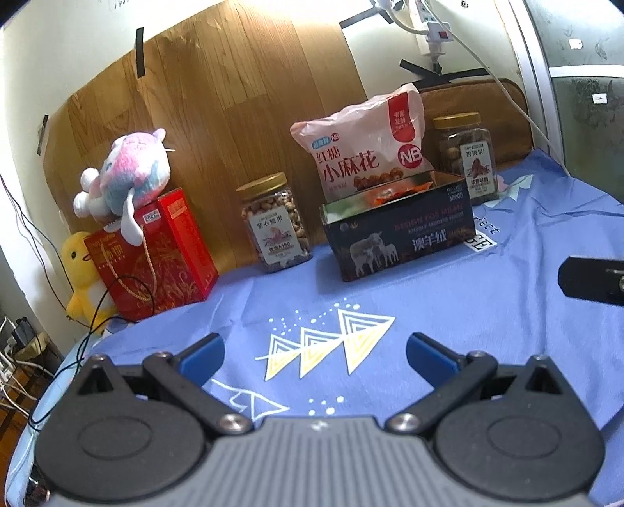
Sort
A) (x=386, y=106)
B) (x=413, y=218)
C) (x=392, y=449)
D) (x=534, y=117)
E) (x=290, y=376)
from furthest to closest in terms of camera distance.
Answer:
1. (x=534, y=117)
2. (x=386, y=106)
3. (x=413, y=218)
4. (x=290, y=376)
5. (x=392, y=449)

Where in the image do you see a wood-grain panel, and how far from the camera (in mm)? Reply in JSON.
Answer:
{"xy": [233, 97], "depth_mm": 460}

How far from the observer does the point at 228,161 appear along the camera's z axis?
516 mm

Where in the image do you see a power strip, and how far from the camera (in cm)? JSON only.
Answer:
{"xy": [433, 31], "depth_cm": 36.4}

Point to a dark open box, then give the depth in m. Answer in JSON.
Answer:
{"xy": [397, 238], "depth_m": 0.365}

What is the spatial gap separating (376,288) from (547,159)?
51.8 centimetres

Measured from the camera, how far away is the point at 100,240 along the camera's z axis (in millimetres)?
423

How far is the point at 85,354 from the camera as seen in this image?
0.41 metres

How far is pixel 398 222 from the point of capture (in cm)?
35.7

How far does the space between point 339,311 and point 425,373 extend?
0.689ft

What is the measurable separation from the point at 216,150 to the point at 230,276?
0.25m

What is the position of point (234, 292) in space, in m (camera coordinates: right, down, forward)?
(-0.137, 0.039, 0.454)

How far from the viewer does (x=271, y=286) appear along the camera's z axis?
0.45 meters

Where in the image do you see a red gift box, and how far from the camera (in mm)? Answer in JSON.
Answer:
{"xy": [155, 254], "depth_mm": 443}

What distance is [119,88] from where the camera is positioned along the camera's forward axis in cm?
41.3

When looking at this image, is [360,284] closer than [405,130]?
Yes

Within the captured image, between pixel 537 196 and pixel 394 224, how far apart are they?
10.66 inches

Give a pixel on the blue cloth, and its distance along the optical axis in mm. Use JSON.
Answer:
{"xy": [507, 312], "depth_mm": 229}

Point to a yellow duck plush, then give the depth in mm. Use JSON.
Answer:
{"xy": [84, 281], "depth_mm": 450}

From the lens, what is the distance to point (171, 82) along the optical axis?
0.43 meters

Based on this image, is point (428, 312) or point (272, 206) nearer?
point (428, 312)

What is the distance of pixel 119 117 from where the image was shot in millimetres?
442

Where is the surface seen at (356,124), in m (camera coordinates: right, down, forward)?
(0.062, -0.242, 0.444)
